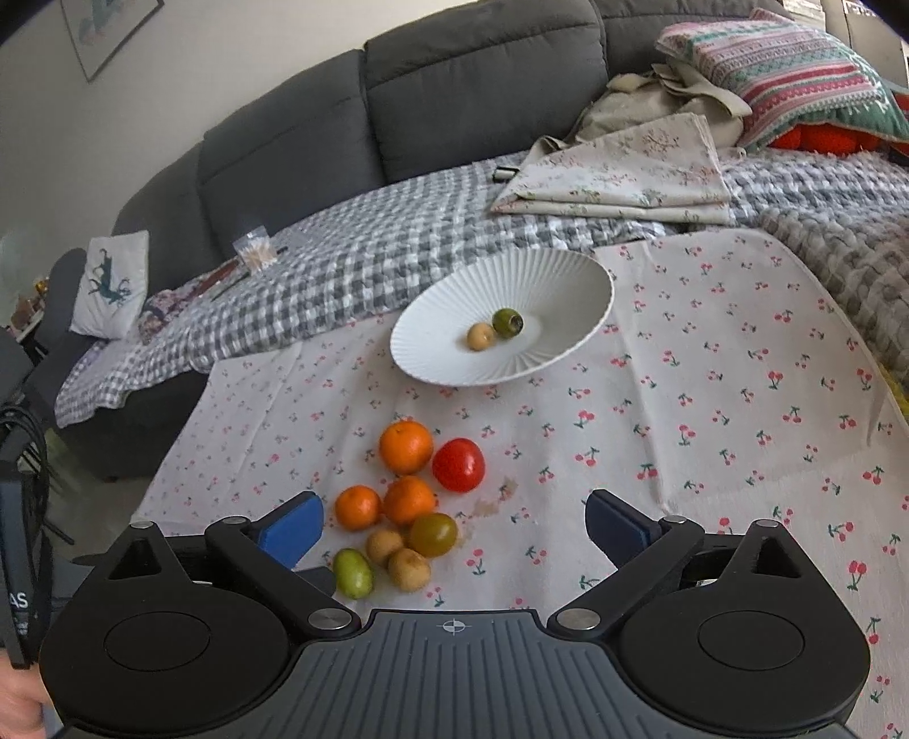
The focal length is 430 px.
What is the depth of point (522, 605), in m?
0.22
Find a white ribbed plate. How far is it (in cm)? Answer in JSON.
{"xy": [560, 291], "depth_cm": 40.6}
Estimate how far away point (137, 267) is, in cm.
106.7
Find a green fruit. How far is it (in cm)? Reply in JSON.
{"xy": [351, 571], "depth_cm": 25.5}
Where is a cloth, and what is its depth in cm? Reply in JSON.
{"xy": [721, 401], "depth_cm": 26.5}
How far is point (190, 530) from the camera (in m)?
0.37
